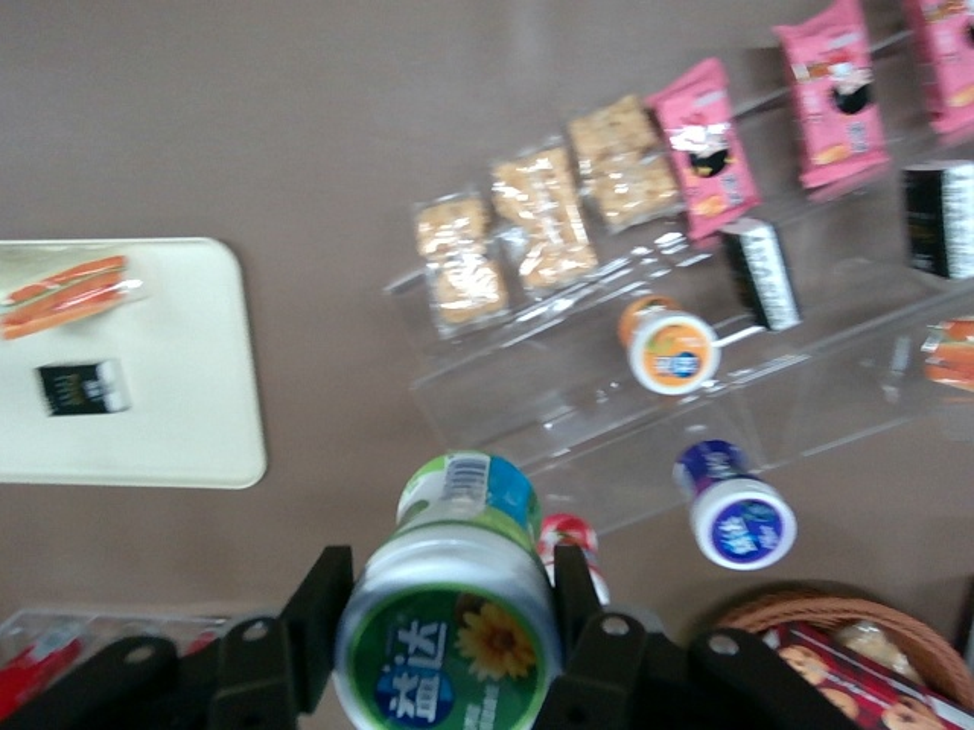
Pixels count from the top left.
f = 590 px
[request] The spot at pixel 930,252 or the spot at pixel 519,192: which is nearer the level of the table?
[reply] The spot at pixel 519,192.
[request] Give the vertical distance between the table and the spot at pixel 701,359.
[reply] 16.7 centimeters.
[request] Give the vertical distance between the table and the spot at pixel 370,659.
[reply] 44.8 centimeters.
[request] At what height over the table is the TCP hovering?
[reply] 42.1 centimeters.
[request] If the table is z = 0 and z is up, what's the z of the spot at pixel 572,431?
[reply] 0.0 centimeters.
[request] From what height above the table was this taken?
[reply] 55.4 centimeters.
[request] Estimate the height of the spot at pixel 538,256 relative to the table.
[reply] 4.4 centimeters.
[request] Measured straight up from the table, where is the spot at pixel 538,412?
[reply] 0.0 centimeters.
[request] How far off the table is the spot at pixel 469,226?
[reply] 3.9 centimeters.
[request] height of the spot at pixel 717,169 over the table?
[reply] 6.4 centimeters.
